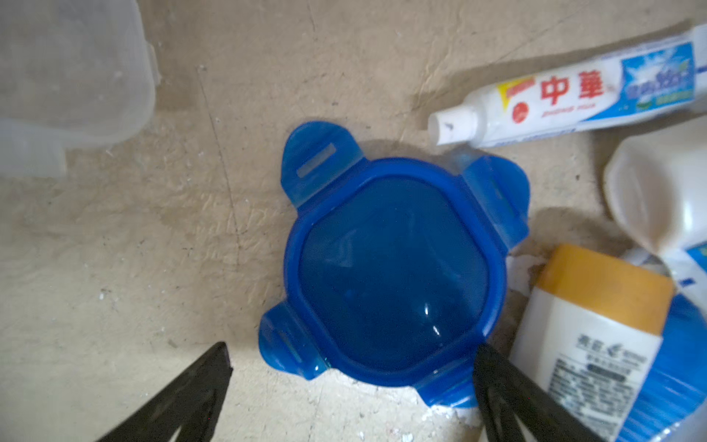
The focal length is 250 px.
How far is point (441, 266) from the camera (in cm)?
9.7
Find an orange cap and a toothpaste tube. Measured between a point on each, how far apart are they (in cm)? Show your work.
Orange cap: at (596, 306), depth ≈ 8.3 cm
Toothpaste tube: at (574, 100), depth ≈ 8.4 cm
Gap in the image plane ≈ 6.5 cm
Depth gap = 8.4 - 8.3 = 0.1 cm
Straight-line distance = √(gap in the image plane² + depth gap²) = √(6.5² + 0.1²) = 6.5 cm
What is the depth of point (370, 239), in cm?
10.0
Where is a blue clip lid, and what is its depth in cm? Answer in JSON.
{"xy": [393, 275], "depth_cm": 10.0}
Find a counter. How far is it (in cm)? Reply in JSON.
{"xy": [152, 248], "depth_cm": 11.2}
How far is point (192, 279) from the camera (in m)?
0.112
